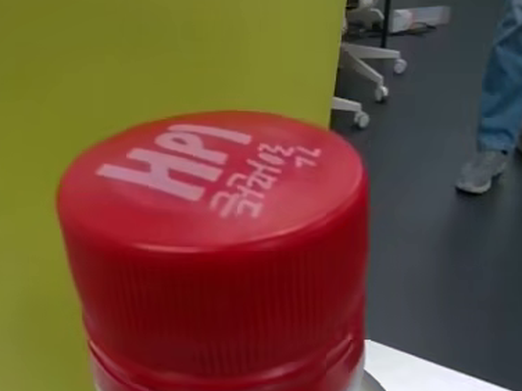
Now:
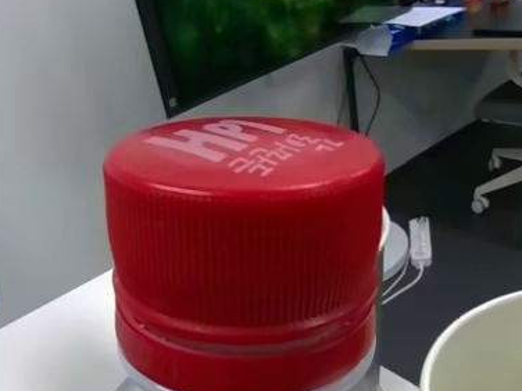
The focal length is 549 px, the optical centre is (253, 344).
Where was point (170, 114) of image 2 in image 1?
out of view
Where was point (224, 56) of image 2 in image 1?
out of view
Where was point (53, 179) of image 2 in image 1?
out of view
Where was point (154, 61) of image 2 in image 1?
out of view
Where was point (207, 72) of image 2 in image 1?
out of view
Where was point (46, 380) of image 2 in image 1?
out of view
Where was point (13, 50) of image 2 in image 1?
out of view
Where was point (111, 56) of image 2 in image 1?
out of view
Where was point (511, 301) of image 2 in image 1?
out of view
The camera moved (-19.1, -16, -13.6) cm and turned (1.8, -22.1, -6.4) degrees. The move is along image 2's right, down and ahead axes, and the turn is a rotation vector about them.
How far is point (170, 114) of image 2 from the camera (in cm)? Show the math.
In image 1: out of view, so can't triangulate
Estimated depth ≈ 151.5 cm
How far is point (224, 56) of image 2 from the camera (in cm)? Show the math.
In image 1: out of view, so can't triangulate
Estimated depth ≈ 154.7 cm
